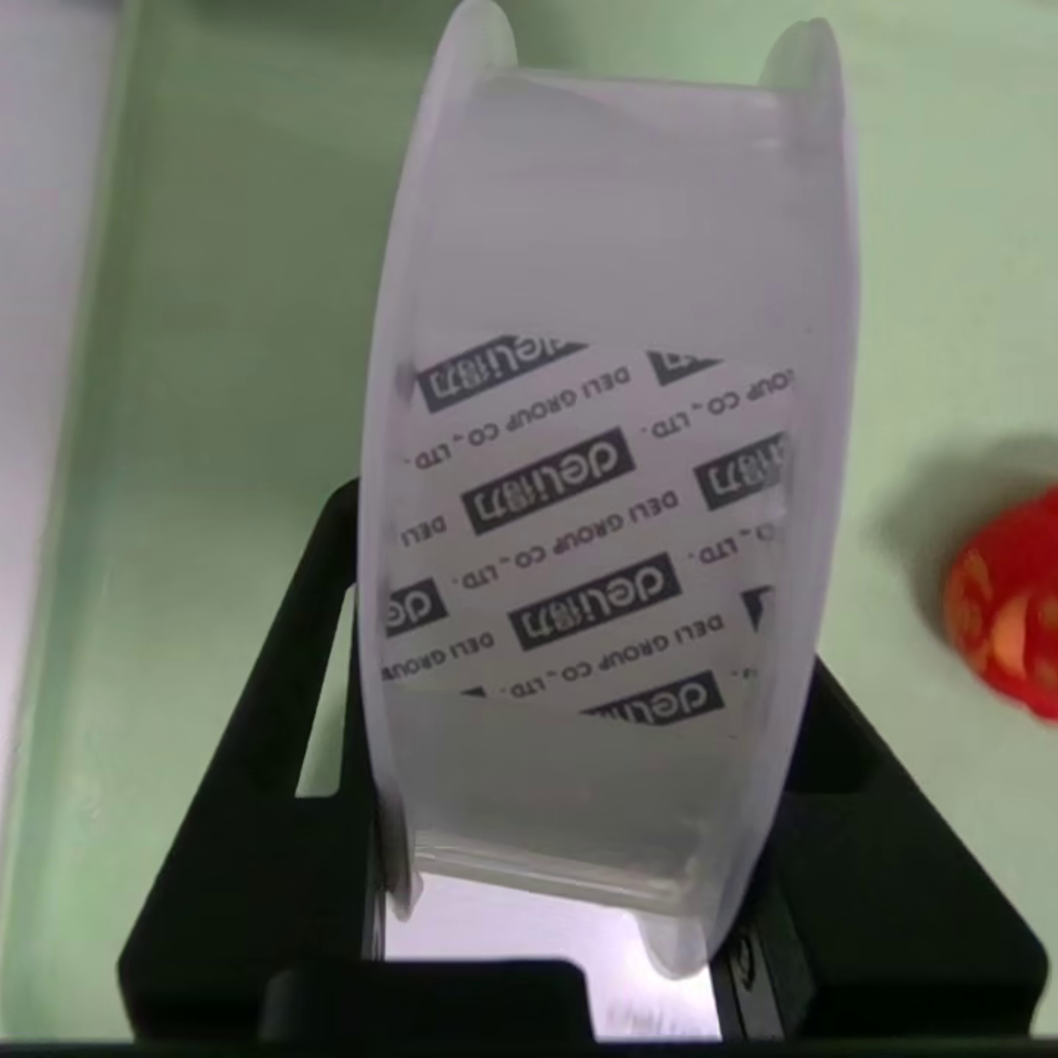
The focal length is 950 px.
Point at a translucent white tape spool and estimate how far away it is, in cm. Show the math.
Position in the image: (595, 513)
Edges: (363, 458), (832, 530)
Size in pixels = sqrt((832 - 363)^2 + (530 - 458)^2) = 474 px
Real size: about 5.5 cm
Depth = focal length * real size / size in pixels = 950 * 5.5 / 474 = 11.0 cm
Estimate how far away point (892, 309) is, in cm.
18.1
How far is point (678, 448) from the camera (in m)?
0.109
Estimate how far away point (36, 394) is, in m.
0.189
